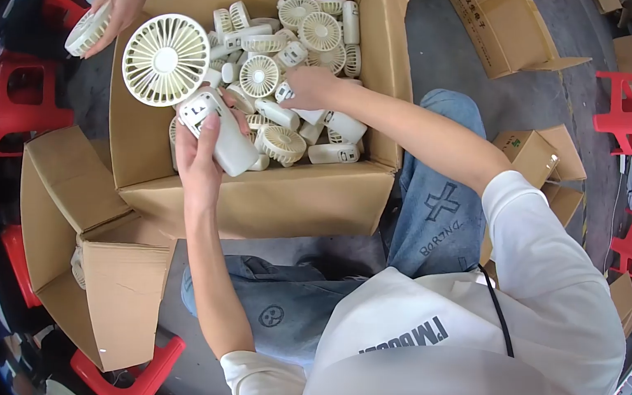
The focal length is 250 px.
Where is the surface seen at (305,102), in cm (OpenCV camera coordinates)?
(-1.9, -14.9, 38.1)

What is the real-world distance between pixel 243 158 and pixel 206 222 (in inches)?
3.43

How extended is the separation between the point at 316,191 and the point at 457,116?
236mm

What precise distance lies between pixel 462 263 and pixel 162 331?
108.5 cm

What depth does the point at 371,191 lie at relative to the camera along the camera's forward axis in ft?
1.267

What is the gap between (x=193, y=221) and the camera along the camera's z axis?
26.8cm

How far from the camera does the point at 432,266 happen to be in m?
0.354

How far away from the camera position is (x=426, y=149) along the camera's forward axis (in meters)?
0.292

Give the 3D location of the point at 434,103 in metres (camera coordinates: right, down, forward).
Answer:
(0.165, -0.134, 0.313)

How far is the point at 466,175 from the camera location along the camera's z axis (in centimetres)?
26.8

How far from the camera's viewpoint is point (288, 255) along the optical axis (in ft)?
2.343

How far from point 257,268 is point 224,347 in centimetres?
15.4

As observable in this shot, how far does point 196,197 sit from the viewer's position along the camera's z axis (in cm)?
25.3

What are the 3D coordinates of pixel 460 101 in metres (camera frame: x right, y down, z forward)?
(0.204, -0.138, 0.301)

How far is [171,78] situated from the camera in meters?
0.188

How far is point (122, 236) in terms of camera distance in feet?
1.583

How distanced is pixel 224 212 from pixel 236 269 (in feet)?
0.335
